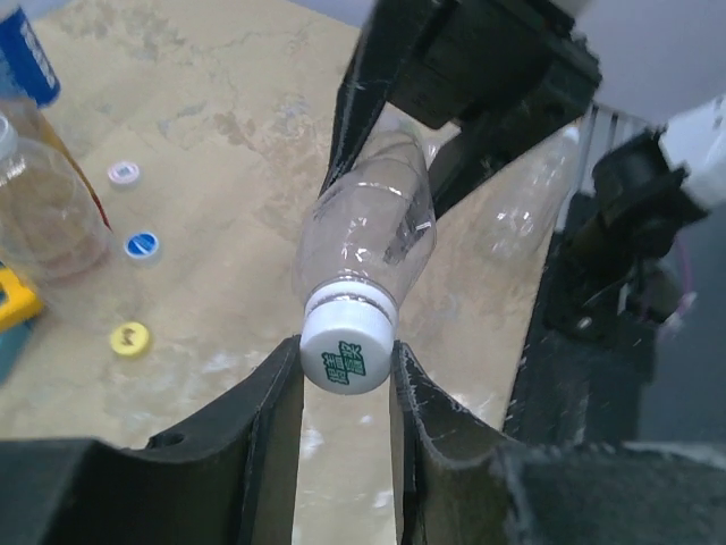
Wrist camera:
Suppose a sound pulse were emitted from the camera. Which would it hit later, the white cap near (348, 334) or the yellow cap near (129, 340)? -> The yellow cap.
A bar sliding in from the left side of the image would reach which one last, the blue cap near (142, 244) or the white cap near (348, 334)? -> The white cap.
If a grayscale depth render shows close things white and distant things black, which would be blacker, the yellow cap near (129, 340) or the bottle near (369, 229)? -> The yellow cap.
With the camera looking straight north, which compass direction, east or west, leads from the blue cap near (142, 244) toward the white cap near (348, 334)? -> East.
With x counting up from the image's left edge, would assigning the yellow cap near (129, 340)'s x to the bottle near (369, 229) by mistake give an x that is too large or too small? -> Too small.
